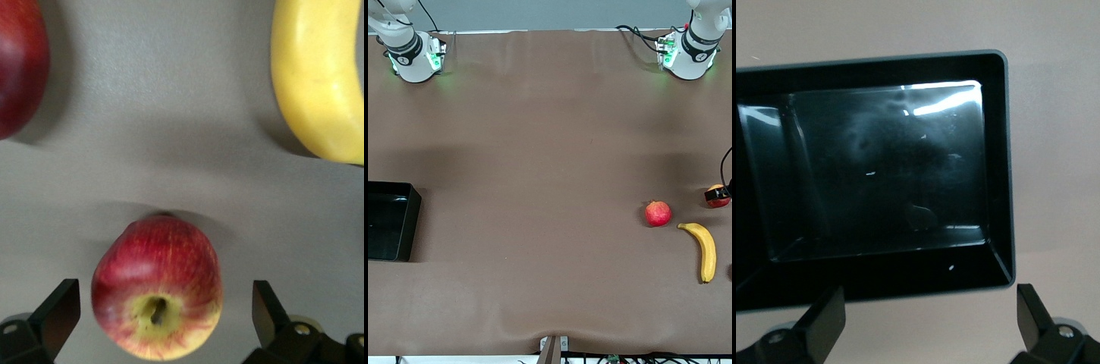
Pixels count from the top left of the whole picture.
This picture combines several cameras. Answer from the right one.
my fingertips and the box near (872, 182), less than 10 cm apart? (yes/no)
no

